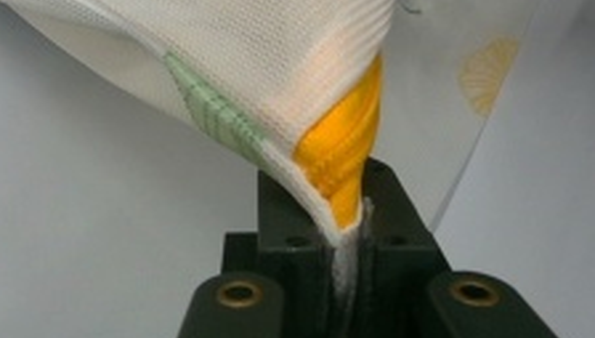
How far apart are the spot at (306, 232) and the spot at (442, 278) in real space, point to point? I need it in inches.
0.8 inches
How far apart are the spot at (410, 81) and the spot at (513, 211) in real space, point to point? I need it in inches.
2.5 inches
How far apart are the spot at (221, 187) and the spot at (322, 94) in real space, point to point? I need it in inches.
4.3 inches
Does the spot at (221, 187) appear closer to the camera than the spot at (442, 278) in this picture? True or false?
False
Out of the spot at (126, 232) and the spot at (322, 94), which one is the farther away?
The spot at (126, 232)
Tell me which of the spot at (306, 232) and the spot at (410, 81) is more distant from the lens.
The spot at (410, 81)
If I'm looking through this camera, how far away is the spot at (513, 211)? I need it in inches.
8.3 inches
